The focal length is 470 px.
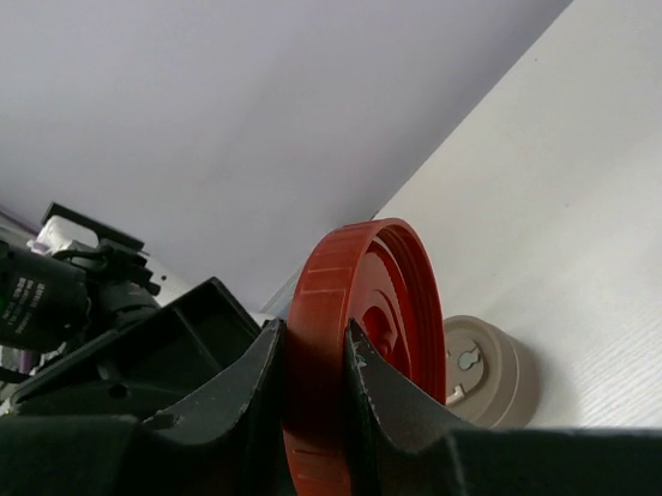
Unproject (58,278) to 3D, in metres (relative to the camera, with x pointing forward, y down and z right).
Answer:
(0.265, 0.018, -0.157)

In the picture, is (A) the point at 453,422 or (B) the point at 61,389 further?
(B) the point at 61,389

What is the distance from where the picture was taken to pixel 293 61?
0.706m

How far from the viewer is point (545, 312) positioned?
1.529ft

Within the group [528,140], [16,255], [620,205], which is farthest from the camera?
[528,140]

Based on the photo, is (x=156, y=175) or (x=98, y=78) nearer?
(x=98, y=78)

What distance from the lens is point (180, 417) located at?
7.3 cm

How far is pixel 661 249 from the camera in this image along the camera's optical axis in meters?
0.402

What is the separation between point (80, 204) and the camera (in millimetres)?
804

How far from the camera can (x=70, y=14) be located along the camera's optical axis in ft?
2.067

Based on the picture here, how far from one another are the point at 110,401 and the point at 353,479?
0.119 metres

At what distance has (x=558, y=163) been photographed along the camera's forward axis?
535 mm

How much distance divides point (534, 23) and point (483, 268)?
0.419 m

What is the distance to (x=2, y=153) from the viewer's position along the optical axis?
0.731 meters

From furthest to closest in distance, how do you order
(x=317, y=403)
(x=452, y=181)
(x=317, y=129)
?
1. (x=317, y=129)
2. (x=452, y=181)
3. (x=317, y=403)

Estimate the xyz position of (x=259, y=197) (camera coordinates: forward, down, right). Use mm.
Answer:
(838, -90, -127)

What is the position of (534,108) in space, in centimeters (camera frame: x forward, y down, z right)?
(60.6, -17.9, 26.0)

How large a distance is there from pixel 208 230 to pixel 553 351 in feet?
2.047

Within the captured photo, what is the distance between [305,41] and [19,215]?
1.852ft

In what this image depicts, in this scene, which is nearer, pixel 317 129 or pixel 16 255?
pixel 16 255

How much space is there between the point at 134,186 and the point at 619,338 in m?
0.724

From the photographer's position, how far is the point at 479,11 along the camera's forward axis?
2.289ft

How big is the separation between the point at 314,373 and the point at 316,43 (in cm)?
65.7
